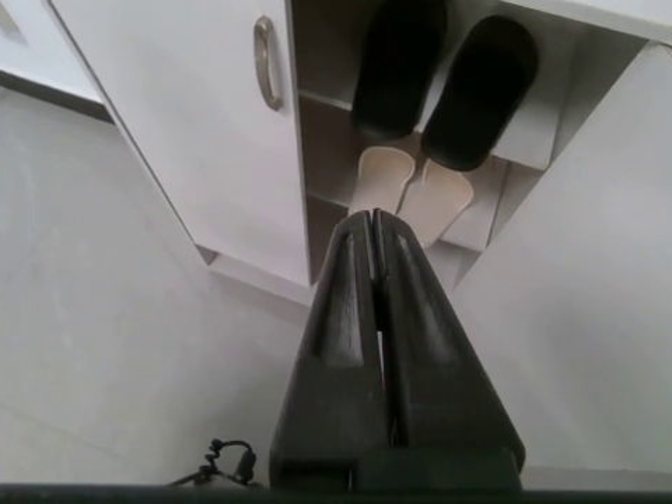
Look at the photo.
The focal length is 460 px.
If you measured from the camera, would pixel 216,153 or the open door at 622,279 be closer?
the open door at 622,279
From the camera, how far is pixel 20,436? No need to be exact.
~104 centimetres
Does pixel 588,266 lie farther from the camera than pixel 48,179? Return a boolean.
false
What depth would a depth sensor at the camera report for pixel 130,444? No need to be exact.
~103 centimetres
Could you estimate how far pixel 660,328 is from the camera? No need to be exact.
~36 centimetres
